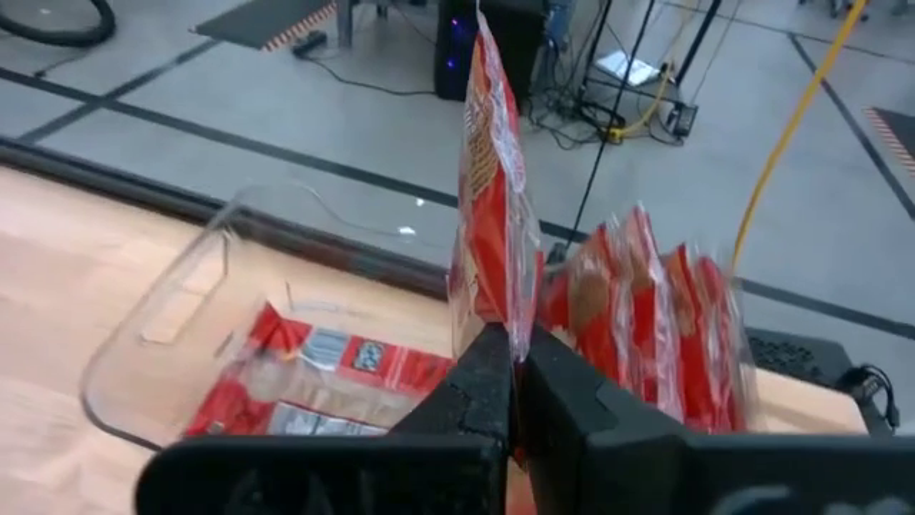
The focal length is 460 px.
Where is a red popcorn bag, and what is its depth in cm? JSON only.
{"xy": [655, 342], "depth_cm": 15.9}
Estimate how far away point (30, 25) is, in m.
2.18
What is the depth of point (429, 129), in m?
2.14
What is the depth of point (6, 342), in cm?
29.7
